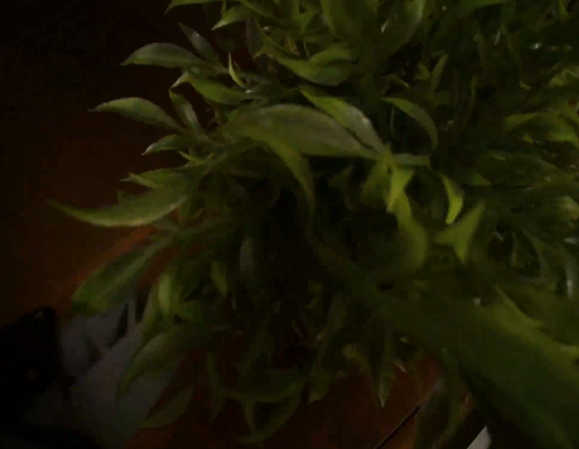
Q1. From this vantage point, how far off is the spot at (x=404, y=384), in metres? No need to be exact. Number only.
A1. 0.19

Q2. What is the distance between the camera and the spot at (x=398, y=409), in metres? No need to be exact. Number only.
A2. 0.18

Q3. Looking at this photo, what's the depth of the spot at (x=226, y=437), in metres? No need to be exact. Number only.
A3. 0.19

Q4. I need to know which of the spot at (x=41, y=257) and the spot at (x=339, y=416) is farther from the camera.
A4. spot at (x=41, y=257)

